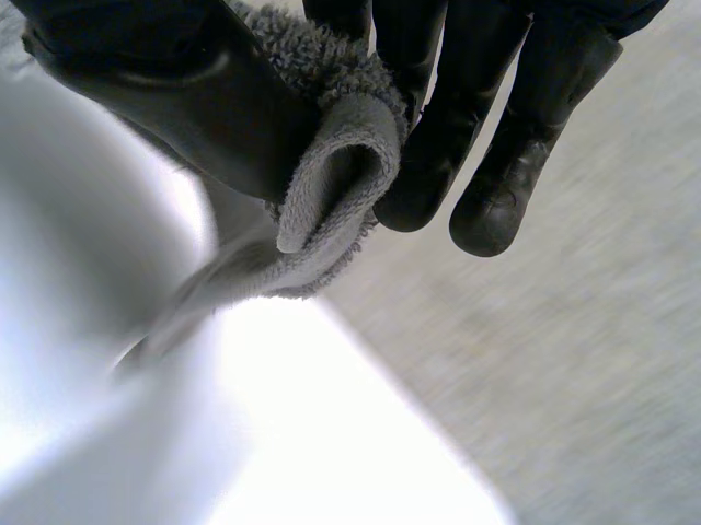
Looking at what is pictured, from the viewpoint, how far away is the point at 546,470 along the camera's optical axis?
1.967 ft

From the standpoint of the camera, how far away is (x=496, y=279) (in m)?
0.585

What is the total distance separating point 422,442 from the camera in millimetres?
591

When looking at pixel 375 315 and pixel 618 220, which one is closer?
pixel 618 220

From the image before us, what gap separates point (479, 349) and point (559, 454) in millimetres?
180

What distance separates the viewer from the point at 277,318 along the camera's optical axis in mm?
551

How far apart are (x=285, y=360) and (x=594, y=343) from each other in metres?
0.398

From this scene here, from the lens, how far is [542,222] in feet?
1.828

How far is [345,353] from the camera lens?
618mm

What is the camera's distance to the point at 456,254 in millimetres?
596

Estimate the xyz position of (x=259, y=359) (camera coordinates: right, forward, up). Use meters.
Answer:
(-0.096, 0.472, -0.110)

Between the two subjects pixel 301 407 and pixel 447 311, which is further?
pixel 447 311

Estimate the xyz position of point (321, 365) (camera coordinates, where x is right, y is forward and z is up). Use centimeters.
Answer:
(-3.2, 55.2, -13.7)

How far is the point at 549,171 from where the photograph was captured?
546mm

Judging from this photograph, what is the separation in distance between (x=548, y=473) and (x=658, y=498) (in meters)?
0.133

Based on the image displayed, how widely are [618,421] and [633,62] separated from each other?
1.478 feet

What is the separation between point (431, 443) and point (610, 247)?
355 mm

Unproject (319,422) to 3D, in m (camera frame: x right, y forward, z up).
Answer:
(-0.030, 0.470, -0.179)

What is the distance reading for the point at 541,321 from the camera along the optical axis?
22.61 inches

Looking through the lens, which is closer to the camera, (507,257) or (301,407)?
(301,407)
